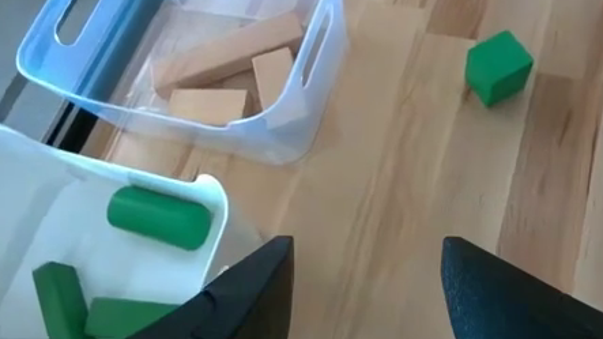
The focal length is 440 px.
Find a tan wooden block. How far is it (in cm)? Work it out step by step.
Position in the image: (218, 57)
Edge pixels: (155, 84), (301, 26)
Apparent size = sqrt((301 - 155)^2 + (84 - 26)^2) = 157 px
Real size: about 12.1 cm
Depth = focal length * real size / apparent size = 440 * 12.1 / 157 = 33.9 cm
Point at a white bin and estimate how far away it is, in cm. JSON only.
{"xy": [42, 189], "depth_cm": 32.5}
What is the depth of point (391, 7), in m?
0.345
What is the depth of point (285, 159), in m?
0.307
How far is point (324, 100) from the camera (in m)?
0.313
